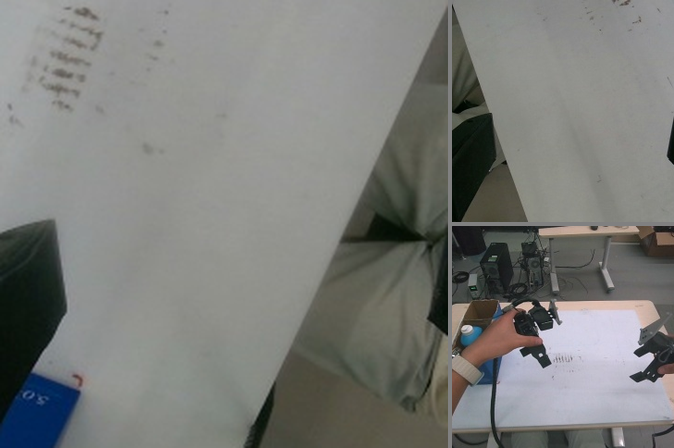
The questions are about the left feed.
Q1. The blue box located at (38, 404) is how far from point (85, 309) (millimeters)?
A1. Approximately 73 mm

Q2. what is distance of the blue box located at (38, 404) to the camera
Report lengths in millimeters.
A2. Approximately 290 mm

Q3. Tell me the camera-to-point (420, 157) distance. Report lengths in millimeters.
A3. Approximately 455 mm

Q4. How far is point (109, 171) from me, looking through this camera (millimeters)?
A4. Approximately 305 mm

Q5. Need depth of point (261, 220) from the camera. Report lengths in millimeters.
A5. Approximately 320 mm

